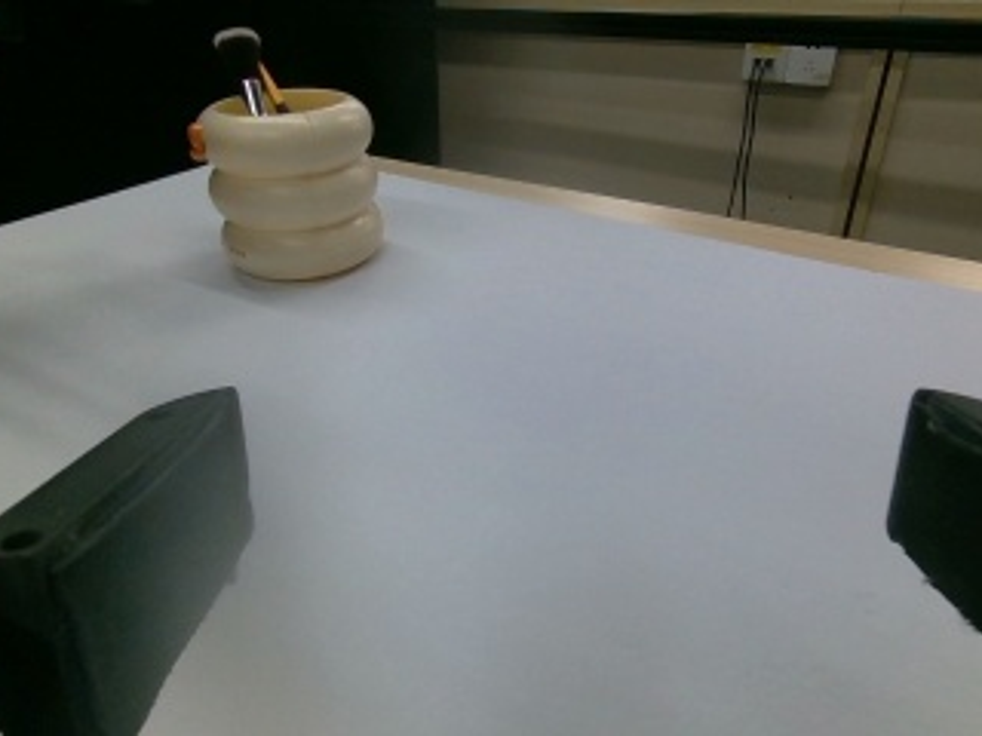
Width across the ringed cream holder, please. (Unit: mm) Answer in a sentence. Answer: In reality, the ringed cream holder is 98 millimeters wide.
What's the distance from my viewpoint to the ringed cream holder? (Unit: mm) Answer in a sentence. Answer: The range from the camera to the ringed cream holder is 374 millimeters.
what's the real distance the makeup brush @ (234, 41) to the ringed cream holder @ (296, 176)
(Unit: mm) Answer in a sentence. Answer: The Euclidean distance from the makeup brush @ (234, 41) to the ringed cream holder @ (296, 176) measures 92 millimeters.
